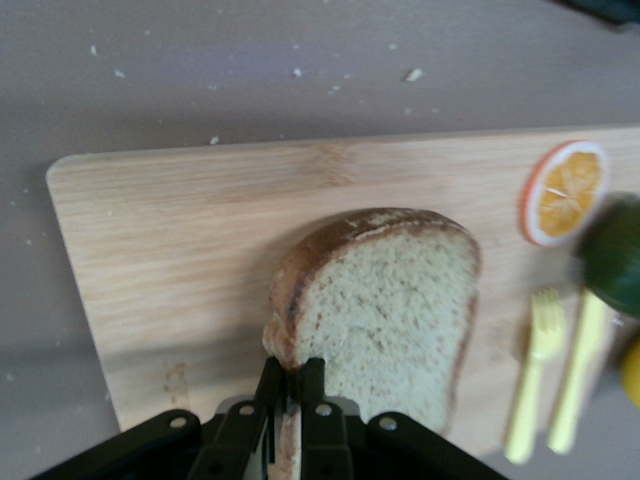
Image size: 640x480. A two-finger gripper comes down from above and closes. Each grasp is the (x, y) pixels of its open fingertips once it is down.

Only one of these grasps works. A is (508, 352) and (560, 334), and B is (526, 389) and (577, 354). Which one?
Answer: A

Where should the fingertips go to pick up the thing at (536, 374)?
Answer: [[509, 352], [566, 318]]

